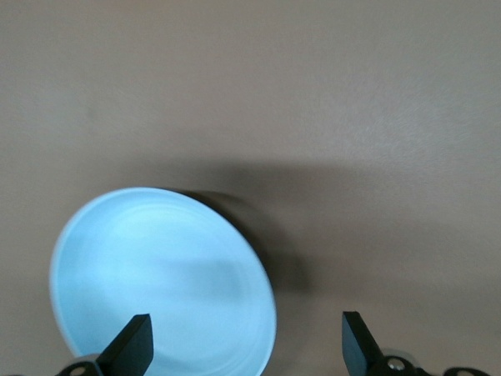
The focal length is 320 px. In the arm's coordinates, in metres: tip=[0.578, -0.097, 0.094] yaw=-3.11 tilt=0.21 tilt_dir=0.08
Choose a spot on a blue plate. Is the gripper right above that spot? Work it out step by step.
Blue plate: pixel (158, 292)
Spot straight below the gripper: (280, 258)
Gap right in the image ≈ -0.107 m
Gap up in the image ≈ -0.034 m
Image right, in the arm's axes = (cos(yaw), sin(yaw)) = (cos(-3.11), sin(-3.11)) = (-1.000, -0.032)
Image up, in the arm's axes = (-sin(yaw), cos(yaw)) = (0.032, -1.000)
Move = gap right × image right + gap up × image up = -0.107 × (-1.000, -0.032) + (-0.034) × (0.032, -1.000) = (0.106, 0.037) m
Goal = tip + move = (0.578, -0.097) + (0.106, 0.037) = (0.684, -0.060) m
Length of the move = √(0.106² + 0.037²) = 0.112 m
Lined up (within 0.02 m)? 0.112 ≥ 0.02, so no
